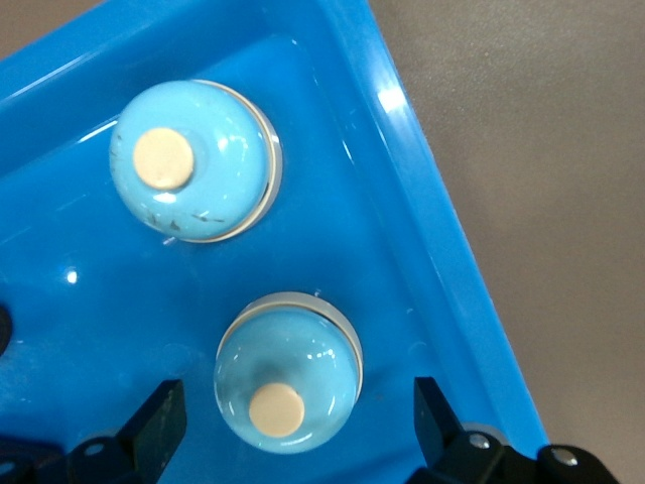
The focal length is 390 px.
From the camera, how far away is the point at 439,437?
116 mm

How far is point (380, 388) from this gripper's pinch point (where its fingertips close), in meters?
0.040

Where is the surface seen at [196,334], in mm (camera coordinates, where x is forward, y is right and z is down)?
(182, -60, 42)

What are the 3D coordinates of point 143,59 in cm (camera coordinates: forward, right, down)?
(14.6, -6.9, -6.9)

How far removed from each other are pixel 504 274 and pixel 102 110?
0.185 metres

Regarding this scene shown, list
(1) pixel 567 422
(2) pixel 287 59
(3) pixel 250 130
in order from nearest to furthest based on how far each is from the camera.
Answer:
(3) pixel 250 130
(2) pixel 287 59
(1) pixel 567 422

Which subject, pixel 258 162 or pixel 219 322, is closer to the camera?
pixel 258 162

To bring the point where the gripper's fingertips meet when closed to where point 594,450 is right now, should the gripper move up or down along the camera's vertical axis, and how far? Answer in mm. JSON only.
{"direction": "down", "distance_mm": 36}

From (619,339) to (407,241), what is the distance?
11.0 cm

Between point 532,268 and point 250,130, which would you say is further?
point 532,268

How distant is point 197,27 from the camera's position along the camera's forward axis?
141 mm

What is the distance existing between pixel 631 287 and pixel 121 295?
0.228m

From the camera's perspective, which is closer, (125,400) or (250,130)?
(250,130)

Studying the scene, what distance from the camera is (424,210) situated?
134 millimetres

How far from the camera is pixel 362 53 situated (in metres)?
0.128

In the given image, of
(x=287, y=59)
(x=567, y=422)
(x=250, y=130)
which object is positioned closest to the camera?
(x=250, y=130)

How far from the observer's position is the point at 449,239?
0.134m

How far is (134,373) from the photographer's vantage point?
187 millimetres

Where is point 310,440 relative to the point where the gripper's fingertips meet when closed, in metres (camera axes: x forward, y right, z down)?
(-0.022, 0.006, 0.012)

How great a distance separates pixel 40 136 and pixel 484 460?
0.656 feet

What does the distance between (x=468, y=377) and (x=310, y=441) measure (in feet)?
0.215

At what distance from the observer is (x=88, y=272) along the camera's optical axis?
0.180 metres

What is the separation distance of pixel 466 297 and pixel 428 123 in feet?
0.241

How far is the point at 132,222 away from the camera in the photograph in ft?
0.575

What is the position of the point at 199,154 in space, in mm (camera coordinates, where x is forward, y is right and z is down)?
(129, -42, -29)

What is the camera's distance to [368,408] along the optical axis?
18.1cm

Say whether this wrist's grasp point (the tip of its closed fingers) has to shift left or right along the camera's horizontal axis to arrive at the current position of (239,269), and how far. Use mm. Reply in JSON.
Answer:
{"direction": "left", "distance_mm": 28}
